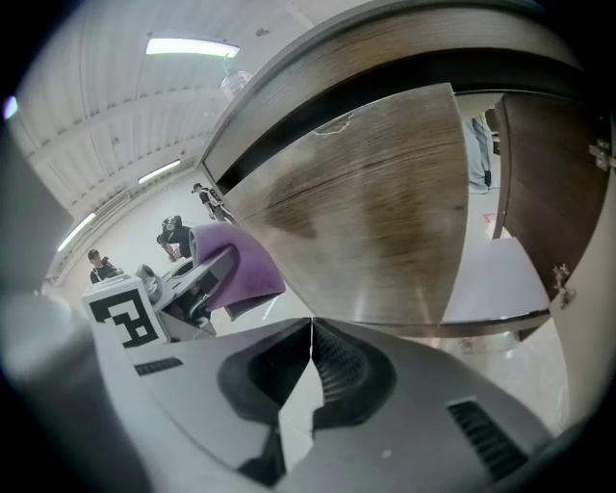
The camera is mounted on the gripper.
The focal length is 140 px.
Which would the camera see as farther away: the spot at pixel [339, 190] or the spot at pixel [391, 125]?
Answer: The spot at pixel [339, 190] is more distant.
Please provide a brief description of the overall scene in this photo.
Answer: The photo is a wide-angle view over a gripper facing a brown wood-grain cabinet, which is partly open. To the left are a purple object and a device bearing a black-and-white square marker. Several people are visible in the background of a bright room with ceiling lights.
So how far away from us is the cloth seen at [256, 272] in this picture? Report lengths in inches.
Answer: Estimated at 8.7 inches.
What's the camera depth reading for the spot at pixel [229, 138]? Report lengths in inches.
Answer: That's 6.6 inches.
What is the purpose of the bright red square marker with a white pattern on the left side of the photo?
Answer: The square marker on the left is black and white rather than red, and it resembles a visual tracking marker.
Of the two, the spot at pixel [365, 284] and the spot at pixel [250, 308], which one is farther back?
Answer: That would be the spot at pixel [365, 284].
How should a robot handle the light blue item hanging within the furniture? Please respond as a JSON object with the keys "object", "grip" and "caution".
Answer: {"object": "light blue hanging item", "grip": "close the jaws gently on the material", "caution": "avoid pulling sharply or catching it on the edge of the door"}
